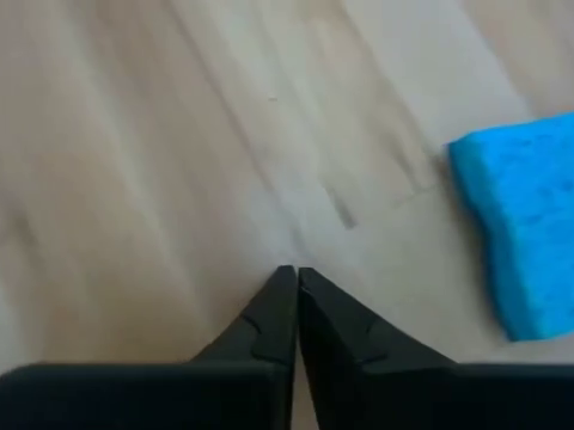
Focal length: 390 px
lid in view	No
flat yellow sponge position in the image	Not found
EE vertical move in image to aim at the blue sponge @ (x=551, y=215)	Up
